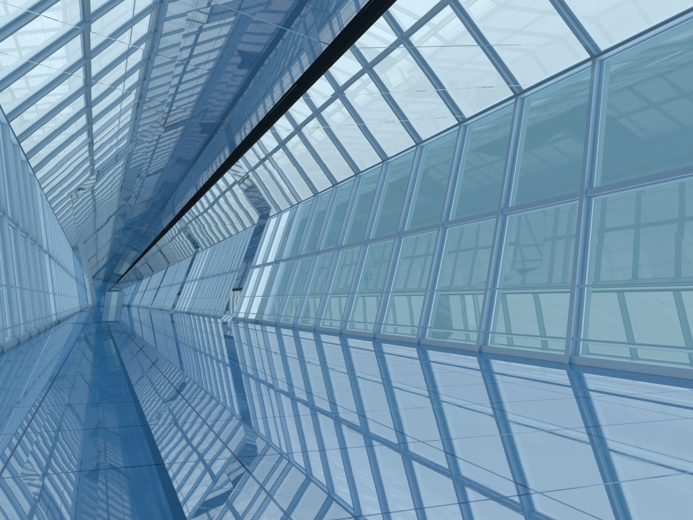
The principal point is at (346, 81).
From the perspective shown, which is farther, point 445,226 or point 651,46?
point 651,46

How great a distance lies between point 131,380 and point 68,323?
1602 centimetres

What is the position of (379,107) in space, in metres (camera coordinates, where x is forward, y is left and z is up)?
(10.09, -0.59, -0.47)

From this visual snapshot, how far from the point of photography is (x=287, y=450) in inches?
114

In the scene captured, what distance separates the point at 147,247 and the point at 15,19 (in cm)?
2877

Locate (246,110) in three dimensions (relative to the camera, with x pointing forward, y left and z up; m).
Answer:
(9.35, 1.64, -0.47)

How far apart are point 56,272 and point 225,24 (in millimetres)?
17025

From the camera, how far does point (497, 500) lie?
7.19 feet

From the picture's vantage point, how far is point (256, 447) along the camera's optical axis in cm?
295

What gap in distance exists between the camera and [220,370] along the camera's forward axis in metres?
6.33

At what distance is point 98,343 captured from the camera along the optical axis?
10173mm

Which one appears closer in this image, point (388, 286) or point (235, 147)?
point (235, 147)

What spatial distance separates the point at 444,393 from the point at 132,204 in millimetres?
17263

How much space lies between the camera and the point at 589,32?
8001 millimetres

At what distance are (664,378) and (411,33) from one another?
4.50 metres

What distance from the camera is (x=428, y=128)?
41.7 feet

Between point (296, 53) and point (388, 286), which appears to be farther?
point (388, 286)

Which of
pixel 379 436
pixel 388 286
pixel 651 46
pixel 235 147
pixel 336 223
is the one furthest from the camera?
pixel 651 46

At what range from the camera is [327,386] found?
511cm

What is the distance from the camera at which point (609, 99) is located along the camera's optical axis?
52039mm

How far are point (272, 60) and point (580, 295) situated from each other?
5.19m

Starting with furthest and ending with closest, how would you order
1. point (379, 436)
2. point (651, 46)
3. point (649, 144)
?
point (651, 46) → point (649, 144) → point (379, 436)

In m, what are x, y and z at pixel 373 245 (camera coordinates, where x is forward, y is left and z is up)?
(35.24, -1.64, -10.09)
